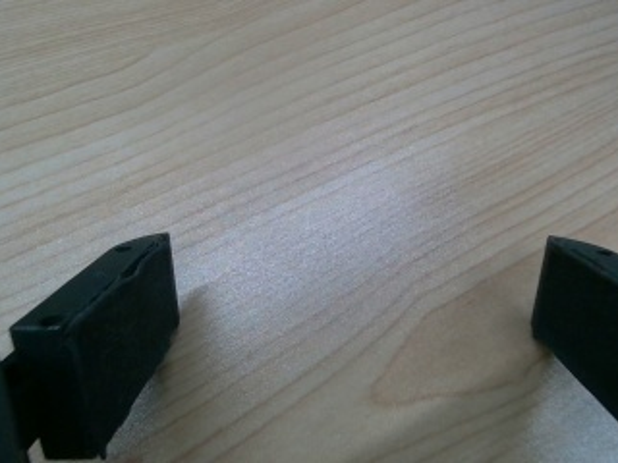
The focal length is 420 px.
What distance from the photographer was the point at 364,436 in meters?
0.094

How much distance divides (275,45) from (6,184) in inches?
3.79

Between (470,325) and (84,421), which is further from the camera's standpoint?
(470,325)

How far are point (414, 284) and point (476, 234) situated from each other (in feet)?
0.079

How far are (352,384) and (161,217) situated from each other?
0.069 meters

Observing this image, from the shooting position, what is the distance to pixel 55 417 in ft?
0.205

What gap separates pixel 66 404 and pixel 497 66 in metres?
0.155

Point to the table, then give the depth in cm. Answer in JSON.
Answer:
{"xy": [311, 145], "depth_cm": 13.0}

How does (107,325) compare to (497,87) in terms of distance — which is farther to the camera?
(497,87)

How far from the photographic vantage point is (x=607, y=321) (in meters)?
0.069

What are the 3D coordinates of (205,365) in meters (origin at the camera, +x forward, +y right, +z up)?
(0.101, -0.025, -0.032)

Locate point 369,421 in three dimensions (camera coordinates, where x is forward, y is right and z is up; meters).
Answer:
(0.096, 0.014, -0.044)

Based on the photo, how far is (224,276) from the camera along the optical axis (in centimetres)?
11.1

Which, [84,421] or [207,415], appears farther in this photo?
[207,415]

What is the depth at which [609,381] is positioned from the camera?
2.75 inches

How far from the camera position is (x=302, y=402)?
98 mm

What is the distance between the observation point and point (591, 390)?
7.5 centimetres

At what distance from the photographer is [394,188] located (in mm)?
123
